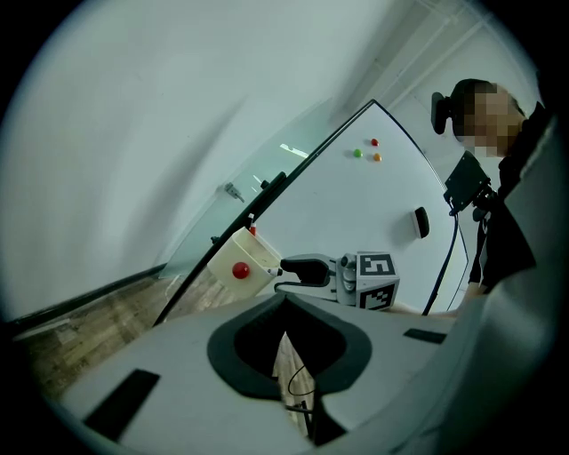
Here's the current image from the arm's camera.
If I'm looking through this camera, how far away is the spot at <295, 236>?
34.7 cm.
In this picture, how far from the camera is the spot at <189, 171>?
55.2 cm.
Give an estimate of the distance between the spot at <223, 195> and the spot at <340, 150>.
86.9 cm.
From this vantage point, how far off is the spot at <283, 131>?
99.5 cm.
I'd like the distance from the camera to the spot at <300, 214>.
34.9 cm.
